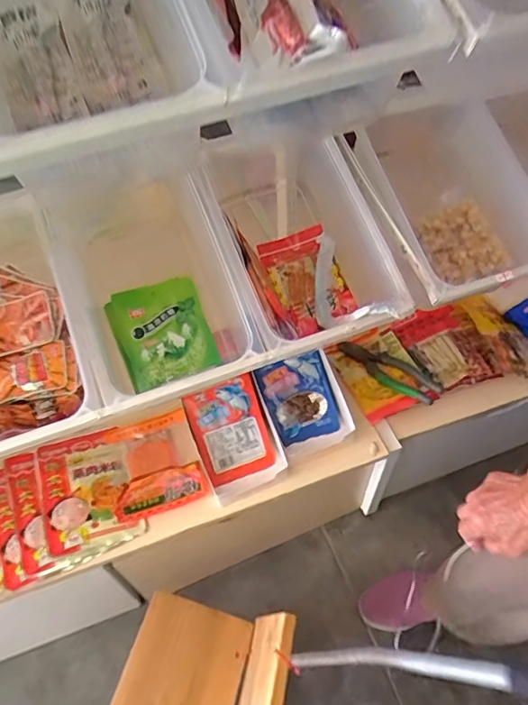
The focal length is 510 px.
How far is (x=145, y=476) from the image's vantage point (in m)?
0.813

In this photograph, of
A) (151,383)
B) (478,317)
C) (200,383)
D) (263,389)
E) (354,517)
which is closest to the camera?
(200,383)

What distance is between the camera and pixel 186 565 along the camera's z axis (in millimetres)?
980

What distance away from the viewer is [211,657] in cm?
79.0

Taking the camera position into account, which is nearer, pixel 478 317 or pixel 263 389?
pixel 263 389

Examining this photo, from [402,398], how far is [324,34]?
1.960 feet

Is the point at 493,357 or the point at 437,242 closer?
the point at 437,242

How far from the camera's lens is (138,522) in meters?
0.792

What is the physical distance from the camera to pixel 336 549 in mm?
1067

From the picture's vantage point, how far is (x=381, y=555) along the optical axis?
104.9 centimetres

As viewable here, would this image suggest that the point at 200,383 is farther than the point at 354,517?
No

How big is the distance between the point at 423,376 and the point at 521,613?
15.55 inches

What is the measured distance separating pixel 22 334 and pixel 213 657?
0.560 meters

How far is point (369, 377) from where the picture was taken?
912 millimetres

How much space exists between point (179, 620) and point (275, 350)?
0.480 m

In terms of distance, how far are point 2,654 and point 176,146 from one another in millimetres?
985

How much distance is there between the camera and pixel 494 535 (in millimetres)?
530

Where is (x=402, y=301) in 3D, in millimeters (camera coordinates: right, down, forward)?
(173, -64, 645)

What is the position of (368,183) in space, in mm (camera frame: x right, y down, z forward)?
(129, -210, 639)

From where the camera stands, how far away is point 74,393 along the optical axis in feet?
2.025

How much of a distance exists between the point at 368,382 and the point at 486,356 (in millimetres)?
228

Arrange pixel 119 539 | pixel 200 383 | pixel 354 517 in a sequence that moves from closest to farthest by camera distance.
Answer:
pixel 200 383 → pixel 119 539 → pixel 354 517

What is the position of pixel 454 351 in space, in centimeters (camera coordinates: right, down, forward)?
(34.4, -0.2, 92.8)
